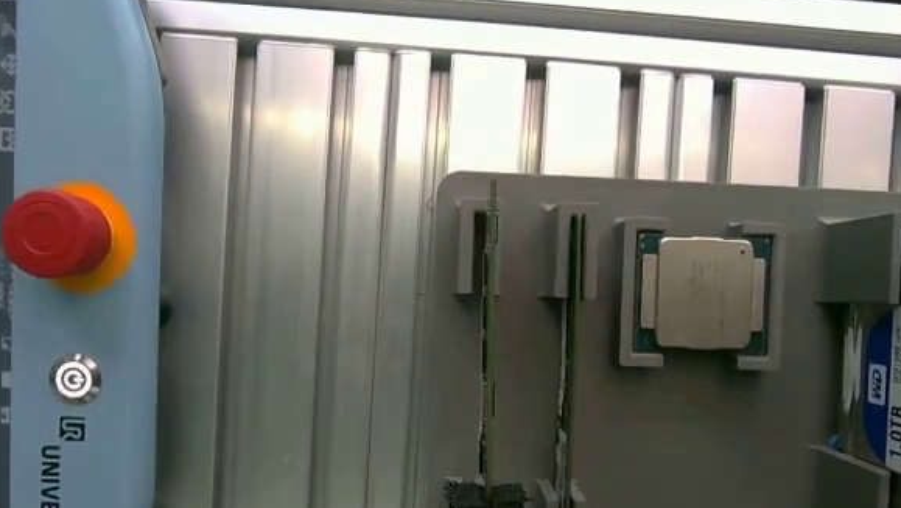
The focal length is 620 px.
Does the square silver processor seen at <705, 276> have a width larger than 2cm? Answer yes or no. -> Yes
